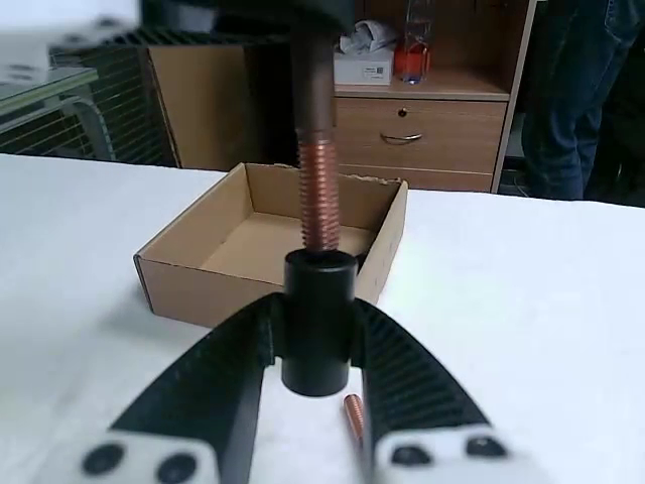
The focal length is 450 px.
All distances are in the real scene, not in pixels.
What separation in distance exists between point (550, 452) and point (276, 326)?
18.3 cm

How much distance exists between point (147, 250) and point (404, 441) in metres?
0.265

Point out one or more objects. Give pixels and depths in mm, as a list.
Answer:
- loose bolt (354, 418): 241 mm
- open-topped cardboard box (191, 287): 295 mm
- table (524, 303): 324 mm
- black sleeve (319, 297): 122 mm

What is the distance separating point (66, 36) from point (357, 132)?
113.4 centimetres

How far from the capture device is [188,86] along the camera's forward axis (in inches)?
49.04

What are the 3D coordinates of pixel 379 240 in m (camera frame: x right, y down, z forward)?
(0.032, -0.001, 0.300)

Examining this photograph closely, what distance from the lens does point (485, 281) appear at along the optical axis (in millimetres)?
344

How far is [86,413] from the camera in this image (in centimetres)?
25.7

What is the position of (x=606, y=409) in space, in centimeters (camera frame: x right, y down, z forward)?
(15.1, 9.2, 25.0)

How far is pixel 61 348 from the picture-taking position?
30.0 centimetres

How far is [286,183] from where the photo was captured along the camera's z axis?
0.408 metres

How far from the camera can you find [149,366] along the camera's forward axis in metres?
0.285

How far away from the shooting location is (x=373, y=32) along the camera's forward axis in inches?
46.97

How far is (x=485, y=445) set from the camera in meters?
0.076

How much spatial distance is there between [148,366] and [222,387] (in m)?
0.217

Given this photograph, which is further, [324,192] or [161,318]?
[161,318]

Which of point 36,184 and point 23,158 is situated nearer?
point 36,184

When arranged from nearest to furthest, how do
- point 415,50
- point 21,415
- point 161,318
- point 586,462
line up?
1. point 586,462
2. point 21,415
3. point 161,318
4. point 415,50
